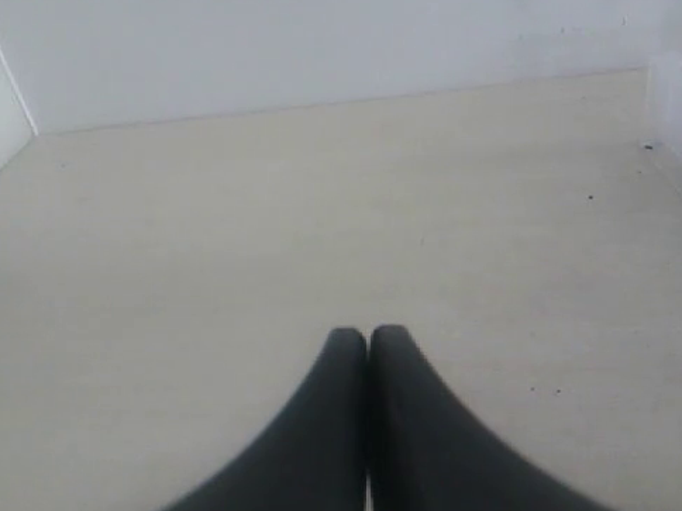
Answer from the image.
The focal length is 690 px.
[request] Determine whether pixel (123,313) is positioned farther from the camera than pixel (234,171). True or false?
[reply] False.
[request] Can you tell if pixel (176,275) is closer to the camera than pixel (668,361)? True or false?
[reply] False.
[request] What is the range offset of pixel (450,72) behind pixel (341,182)?
[reply] Approx. 0.079 metres.
